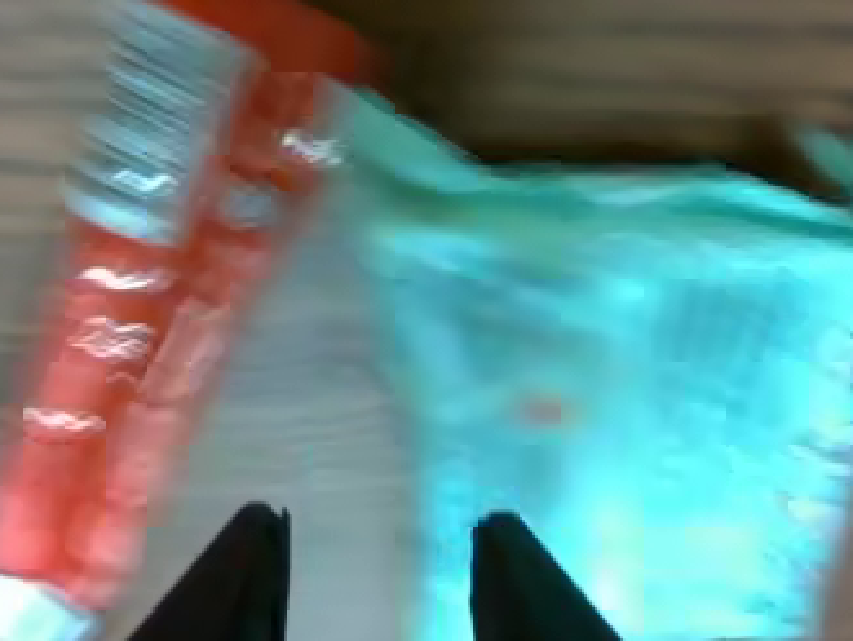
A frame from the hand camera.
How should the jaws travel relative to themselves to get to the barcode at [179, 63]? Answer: Left 0.030 m, up 0.045 m, forward 0.048 m
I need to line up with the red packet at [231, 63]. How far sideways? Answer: Left 0.023 m
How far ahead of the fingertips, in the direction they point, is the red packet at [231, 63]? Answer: 0.049 m
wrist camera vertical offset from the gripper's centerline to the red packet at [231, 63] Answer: Up 0.045 m
